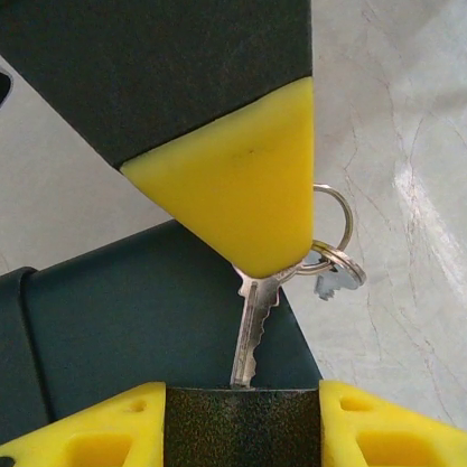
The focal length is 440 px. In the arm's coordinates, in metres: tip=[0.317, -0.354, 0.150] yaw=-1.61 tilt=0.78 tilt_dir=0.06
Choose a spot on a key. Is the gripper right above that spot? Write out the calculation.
Key: pixel (260, 292)
Where the gripper would land: (243, 409)
Gap right in the picture ≈ 0.004 m
Gap up in the picture ≈ 0.024 m
Picture right, in the arm's axes = (cos(yaw), sin(yaw)) = (cos(-1.61), sin(-1.61)) = (-0.039, -0.999)
Picture up, in the arm's axes = (-sin(yaw), cos(yaw)) = (0.999, -0.039)
Move = gap right * picture right + gap up * picture up = 0.004 * (-0.039, -0.999) + 0.024 * (0.999, -0.039) = (0.024, -0.005) m
Target = tip + move = (0.317, -0.354) + (0.024, -0.005) = (0.341, -0.359) m
Length of the move = sqrt(0.024^2 + (-0.005)^2) = 0.025 m
Lined up (within 0.02 m)? 0.025 >= 0.02, so no
